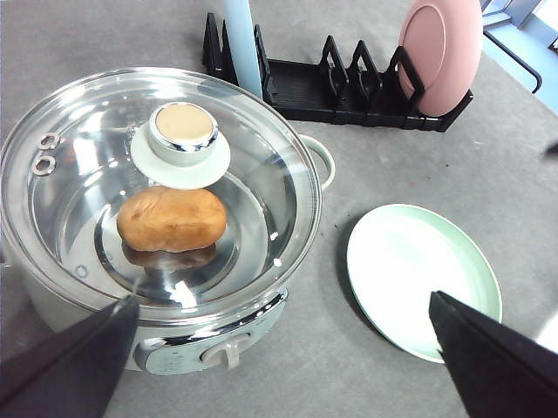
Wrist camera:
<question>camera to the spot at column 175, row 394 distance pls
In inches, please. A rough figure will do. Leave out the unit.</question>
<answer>14</answer>
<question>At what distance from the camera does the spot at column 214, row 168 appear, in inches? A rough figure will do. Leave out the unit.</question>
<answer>11</answer>
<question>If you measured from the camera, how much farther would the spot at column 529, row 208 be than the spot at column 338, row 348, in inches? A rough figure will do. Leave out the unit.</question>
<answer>9</answer>
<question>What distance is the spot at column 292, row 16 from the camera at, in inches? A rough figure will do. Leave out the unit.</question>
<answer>30</answer>
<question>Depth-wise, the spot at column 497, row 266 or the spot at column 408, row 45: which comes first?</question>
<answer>spot at column 497, row 266</answer>
